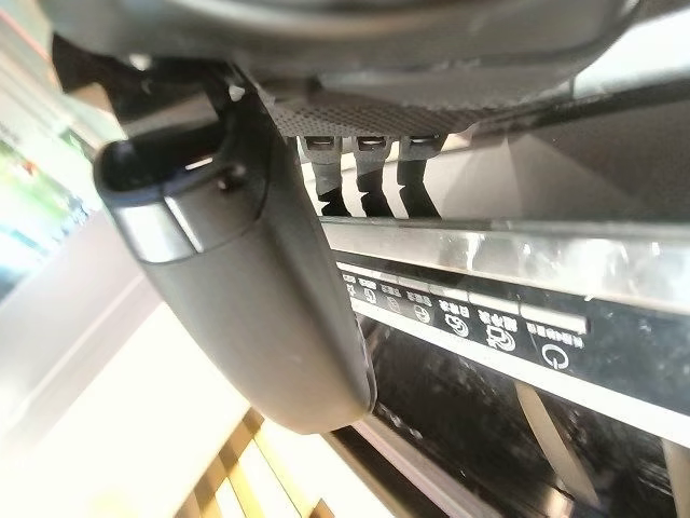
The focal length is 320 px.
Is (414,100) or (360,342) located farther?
(360,342)

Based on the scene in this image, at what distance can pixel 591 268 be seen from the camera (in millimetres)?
85

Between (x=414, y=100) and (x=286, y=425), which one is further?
(x=286, y=425)

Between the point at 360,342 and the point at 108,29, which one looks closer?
the point at 108,29

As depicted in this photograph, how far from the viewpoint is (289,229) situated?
0.204 ft

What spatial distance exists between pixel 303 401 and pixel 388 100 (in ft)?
0.251

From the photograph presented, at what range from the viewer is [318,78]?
56 millimetres

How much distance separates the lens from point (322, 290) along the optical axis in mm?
73

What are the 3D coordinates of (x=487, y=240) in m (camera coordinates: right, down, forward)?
(0.042, -0.009, 0.096)

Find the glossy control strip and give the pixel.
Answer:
(485, 324)

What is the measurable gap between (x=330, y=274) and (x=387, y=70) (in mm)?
42

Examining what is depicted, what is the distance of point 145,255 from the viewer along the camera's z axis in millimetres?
63

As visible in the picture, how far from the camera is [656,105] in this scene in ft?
0.297

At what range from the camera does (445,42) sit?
0.049 m

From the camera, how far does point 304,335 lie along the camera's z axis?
72 mm

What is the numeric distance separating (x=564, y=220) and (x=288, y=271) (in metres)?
0.079

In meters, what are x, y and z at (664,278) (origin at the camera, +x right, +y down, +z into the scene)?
(0.075, 0.002, 0.075)
